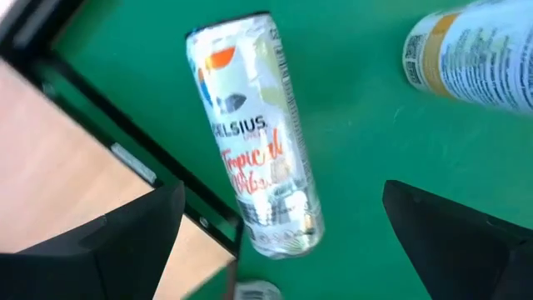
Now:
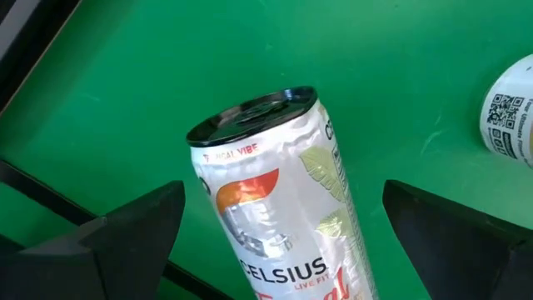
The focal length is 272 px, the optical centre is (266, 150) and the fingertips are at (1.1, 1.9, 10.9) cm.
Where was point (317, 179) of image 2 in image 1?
[261, 59]
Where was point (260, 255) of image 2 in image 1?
[222, 112]
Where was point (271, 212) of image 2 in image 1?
[229, 77]
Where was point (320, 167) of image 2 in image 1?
[263, 51]
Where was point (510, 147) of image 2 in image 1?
[416, 74]
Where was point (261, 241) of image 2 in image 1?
[222, 100]
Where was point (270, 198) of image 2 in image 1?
[229, 67]
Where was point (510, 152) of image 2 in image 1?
[417, 79]
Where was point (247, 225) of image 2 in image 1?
[215, 88]
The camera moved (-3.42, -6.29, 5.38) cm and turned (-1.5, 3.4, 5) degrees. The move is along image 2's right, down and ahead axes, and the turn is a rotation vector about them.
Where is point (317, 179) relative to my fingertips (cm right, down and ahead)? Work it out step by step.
Same point in image 1: (261, 59)
Lens distortion: small
Corrected for the turn = (261, 59) rotated by (1.5, -3.4, -5) degrees = (236, 52)
Disparity in y = 52 − 179 = -127 px
Pixels from centre = 52 − 150 = -98 px
Depth = (focal length × move down − pixels from centre × move ahead) ÷ disparity = (272 × (-6.29) − (-98) × 5.38) ÷ (-127) = (-1710.88 − (-527.24)) ÷ (-127) = -1183.64 ÷ (-127) = 9.3 cm
Right of the camera = (x − centre x) × depth ÷ focal length = (317 − 266) × 9.3 ÷ 272 = 1.7 cm
Down from the camera = (y − centre y) × depth ÷ focal length = (179 − 150) × 9.3 ÷ 272 = 1.0 cm
Offset = (right, down, depth) − fingertips = (1.7, 1.0, 9.3) − (1.1, 1.9, 10.9) = (0.6, -0.9, -1.6) cm
Would the fingertips close on that exact spot? maybe
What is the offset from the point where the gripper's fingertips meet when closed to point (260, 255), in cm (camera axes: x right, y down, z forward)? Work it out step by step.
Same point in image 1: (222, 112)
Lens distortion: small
Corrected for the turn = (222, 112) rotated by (1.5, -3.4, -5) degrees = (202, 109)
Disparity in y = 109 − 255 = -146 px
Pixels from centre = 109 − 150 = -41 px
Depth = (focal length × move down − pixels from centre × move ahead) ÷ disparity = (272 × (-6.29) − (-41) × 5.38) ÷ (-146) = (-1710.88 − (-220.58)) ÷ (-146) = -1490.3 ÷ (-146) = 10.2 cm
Right of the camera = (x − centre x) × depth ÷ focal length = (260 − 266) × 10.2 ÷ 272 = -0.2 cm
Down from the camera = (y − centre y) × depth ÷ focal length = (255 − 150) × 10.2 ÷ 272 = 3.9 cm
Offset = (right, down, depth) − fingertips = (-0.2, 3.9, 10.2) − (1.1, 1.9, 10.9) = (-1.3, 2.0, -0.7) cm
Would the fingertips close on that exact spot? maybe
